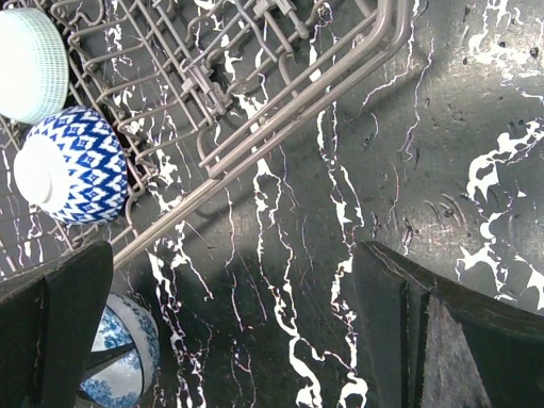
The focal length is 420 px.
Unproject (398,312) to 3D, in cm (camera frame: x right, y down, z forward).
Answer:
(3.3, 2.8, 11.0)

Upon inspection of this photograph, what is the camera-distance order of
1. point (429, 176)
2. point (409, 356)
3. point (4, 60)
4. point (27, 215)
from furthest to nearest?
point (27, 215) → point (4, 60) → point (429, 176) → point (409, 356)

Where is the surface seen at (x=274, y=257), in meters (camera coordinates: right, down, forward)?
(0.001, 0.042, 0.334)

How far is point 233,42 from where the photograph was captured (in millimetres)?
302

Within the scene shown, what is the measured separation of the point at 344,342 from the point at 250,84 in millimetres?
206

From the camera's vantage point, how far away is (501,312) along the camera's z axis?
3.28 inches

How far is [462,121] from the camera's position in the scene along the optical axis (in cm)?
24.9

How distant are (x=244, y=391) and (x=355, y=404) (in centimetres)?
10.6

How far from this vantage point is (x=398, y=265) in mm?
116

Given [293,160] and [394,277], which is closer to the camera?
[394,277]

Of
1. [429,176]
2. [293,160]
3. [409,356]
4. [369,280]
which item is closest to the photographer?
[409,356]

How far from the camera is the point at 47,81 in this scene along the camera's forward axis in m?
0.373

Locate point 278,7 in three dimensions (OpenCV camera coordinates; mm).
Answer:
(4, -135, 286)

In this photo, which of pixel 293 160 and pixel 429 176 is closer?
pixel 429 176

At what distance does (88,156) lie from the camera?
1.153 ft

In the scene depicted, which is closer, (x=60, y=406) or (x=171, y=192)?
(x=60, y=406)

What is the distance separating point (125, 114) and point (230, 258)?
0.161m

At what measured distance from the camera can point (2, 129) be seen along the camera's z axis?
1.559 feet

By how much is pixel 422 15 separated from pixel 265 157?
13.8cm

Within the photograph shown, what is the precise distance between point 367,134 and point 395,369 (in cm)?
19.0

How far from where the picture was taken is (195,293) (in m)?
0.385

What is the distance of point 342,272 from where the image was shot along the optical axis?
12.14 inches
